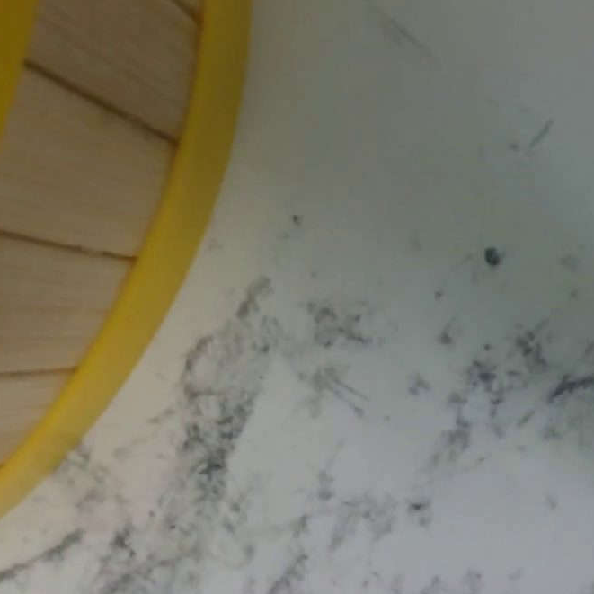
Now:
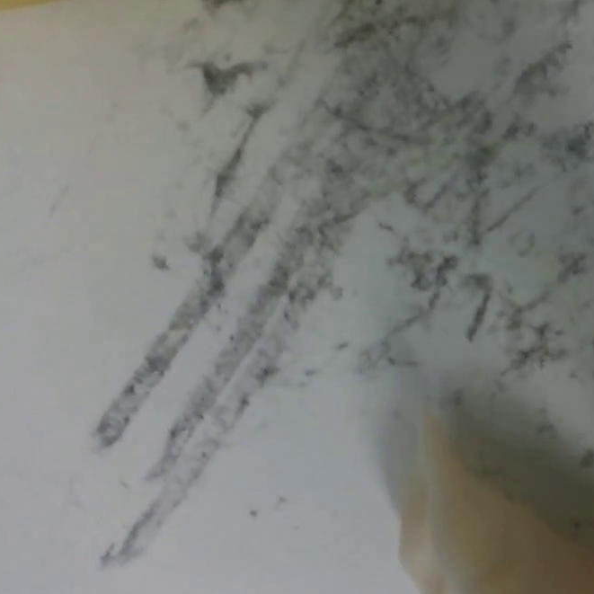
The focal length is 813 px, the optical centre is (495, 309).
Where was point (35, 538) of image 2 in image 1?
out of view
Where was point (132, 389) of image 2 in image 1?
out of view
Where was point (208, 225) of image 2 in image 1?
out of view
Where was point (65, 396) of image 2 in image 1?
out of view
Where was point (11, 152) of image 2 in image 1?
out of view
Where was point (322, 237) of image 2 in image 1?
out of view
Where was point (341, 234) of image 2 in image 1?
out of view
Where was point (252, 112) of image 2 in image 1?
out of view
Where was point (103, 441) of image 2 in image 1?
out of view
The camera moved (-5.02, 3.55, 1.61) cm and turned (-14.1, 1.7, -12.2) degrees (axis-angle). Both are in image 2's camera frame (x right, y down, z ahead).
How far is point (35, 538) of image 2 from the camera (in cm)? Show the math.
In image 1: out of view, so can't triangulate
Depth ≈ 14.2 cm
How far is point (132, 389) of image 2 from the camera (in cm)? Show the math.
In image 1: out of view, so can't triangulate
Depth ≈ 13.7 cm
